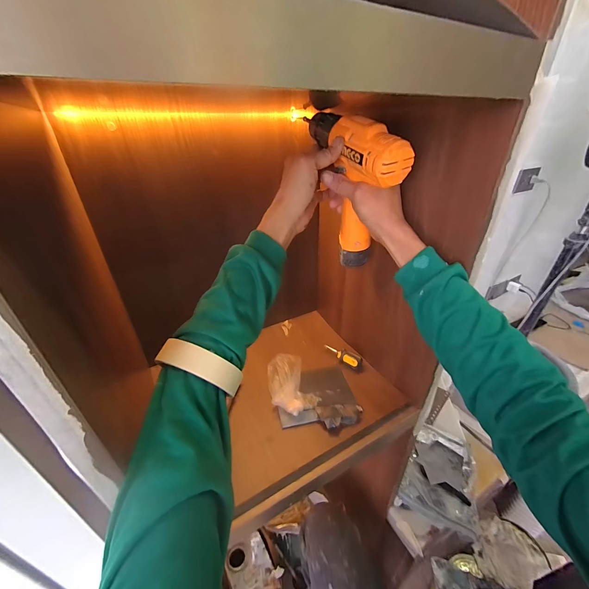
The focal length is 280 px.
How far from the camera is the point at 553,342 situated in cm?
116.7

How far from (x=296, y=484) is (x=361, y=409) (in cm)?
15.4

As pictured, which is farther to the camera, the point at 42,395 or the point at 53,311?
the point at 53,311

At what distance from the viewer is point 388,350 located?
0.51m

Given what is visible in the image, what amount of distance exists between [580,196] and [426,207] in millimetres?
1443

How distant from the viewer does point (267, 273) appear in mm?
322

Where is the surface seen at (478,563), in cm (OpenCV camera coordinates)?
(50.9, 74.4, 76.2)

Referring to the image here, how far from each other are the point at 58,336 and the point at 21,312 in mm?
40

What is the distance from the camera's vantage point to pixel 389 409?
1.559 feet

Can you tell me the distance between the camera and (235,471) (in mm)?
384

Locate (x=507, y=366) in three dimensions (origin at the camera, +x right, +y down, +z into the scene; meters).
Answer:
(0.214, 0.073, 0.278)

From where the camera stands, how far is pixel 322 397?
504 millimetres

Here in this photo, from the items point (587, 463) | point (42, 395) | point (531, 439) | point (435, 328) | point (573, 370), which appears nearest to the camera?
point (42, 395)

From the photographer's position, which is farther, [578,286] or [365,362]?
[578,286]

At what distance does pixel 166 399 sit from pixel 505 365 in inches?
13.00

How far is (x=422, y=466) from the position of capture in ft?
2.43

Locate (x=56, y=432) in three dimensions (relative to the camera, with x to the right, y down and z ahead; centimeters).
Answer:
(-14.5, 8.4, 16.8)

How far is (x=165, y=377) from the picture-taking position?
25.9 cm

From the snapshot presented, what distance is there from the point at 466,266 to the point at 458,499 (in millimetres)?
670

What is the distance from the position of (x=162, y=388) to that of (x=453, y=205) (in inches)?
14.96

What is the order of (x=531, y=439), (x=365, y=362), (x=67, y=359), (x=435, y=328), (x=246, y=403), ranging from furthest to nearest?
(x=365, y=362) > (x=246, y=403) > (x=435, y=328) > (x=531, y=439) > (x=67, y=359)

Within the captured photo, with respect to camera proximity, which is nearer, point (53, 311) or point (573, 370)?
point (53, 311)

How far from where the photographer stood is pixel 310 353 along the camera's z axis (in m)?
0.60
